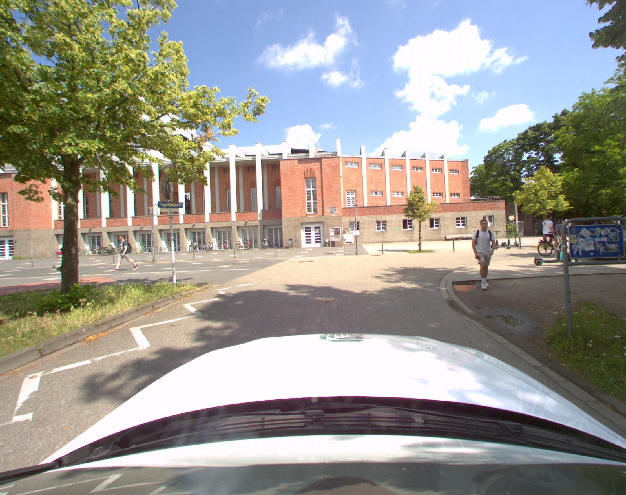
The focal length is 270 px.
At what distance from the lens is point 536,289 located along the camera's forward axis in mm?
6040

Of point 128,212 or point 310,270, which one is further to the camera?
point 128,212

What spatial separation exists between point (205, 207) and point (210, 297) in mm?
32994

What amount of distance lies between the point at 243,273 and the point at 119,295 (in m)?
4.97

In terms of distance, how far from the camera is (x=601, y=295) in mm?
5057

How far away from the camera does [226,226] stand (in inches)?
1218

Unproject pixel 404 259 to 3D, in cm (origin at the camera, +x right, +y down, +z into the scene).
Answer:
(460, 61, 1341)

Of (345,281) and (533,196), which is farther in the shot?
(533,196)

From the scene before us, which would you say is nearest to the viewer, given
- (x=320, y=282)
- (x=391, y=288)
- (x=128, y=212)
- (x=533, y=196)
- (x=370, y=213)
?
(x=391, y=288)

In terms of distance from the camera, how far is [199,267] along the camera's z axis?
15.0m

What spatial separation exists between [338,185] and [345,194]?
14.0 feet

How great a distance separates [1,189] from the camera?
104ft

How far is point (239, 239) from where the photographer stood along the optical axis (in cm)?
3135

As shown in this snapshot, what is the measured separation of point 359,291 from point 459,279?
125 inches

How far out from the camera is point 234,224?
30.8 metres

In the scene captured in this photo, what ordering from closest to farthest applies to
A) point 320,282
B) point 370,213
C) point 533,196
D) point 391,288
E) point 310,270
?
point 391,288
point 320,282
point 310,270
point 533,196
point 370,213

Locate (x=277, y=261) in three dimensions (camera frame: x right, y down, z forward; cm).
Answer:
(-207, 77, 1671)

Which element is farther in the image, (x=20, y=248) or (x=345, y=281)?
(x=20, y=248)

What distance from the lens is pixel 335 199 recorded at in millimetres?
27299

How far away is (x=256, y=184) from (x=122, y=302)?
28605mm

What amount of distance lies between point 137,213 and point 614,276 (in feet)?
133

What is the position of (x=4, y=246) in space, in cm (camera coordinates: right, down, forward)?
(-3241, -23, 3216)

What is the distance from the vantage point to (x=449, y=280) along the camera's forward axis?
296 inches
